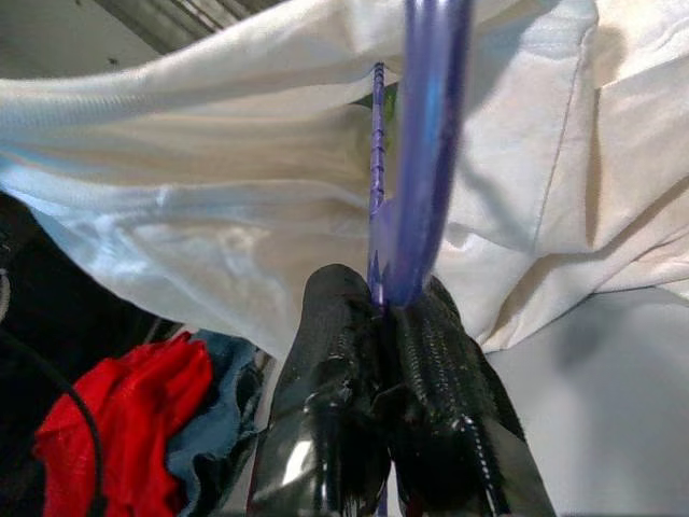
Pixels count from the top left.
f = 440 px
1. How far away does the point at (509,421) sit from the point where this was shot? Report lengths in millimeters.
59
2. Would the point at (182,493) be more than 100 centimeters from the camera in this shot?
No
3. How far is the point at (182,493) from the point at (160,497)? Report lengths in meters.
0.021
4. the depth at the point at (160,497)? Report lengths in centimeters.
44.7
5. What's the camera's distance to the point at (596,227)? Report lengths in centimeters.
20.8
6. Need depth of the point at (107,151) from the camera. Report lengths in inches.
6.5
